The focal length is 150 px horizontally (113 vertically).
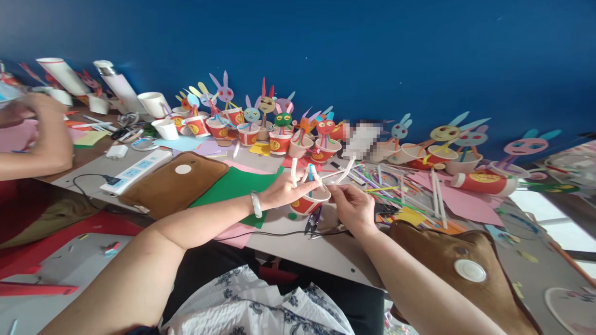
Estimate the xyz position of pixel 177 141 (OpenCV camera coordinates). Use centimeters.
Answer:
(-41.9, -12.3, 45.7)

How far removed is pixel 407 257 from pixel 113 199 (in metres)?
0.598

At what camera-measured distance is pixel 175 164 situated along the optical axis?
1.142 feet

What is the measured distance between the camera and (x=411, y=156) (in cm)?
56.7

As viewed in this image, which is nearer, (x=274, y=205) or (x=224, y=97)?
(x=274, y=205)

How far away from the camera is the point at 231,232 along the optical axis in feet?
0.976

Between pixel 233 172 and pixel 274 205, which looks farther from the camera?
pixel 233 172

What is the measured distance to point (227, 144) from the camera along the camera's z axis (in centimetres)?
50.4

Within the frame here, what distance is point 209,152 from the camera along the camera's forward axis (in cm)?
45.1

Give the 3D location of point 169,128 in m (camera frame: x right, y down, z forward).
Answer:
(-0.420, -0.175, 0.422)

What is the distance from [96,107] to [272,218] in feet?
2.887

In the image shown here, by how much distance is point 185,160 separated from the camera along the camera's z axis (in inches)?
14.36

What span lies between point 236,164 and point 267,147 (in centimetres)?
15.0

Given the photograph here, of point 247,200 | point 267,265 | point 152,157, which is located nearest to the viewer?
point 247,200

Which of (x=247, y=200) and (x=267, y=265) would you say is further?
(x=267, y=265)

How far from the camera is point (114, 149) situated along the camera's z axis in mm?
352

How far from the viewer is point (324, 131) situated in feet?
1.594

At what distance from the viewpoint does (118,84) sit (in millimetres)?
402

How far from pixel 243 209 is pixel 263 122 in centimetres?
40.0

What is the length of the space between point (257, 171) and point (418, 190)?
46.7cm

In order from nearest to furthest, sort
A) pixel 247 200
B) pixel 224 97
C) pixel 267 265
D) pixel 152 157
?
pixel 247 200 → pixel 152 157 → pixel 224 97 → pixel 267 265

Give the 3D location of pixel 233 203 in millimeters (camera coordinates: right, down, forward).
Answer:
(-119, 90, 267)

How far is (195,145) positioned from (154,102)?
214mm
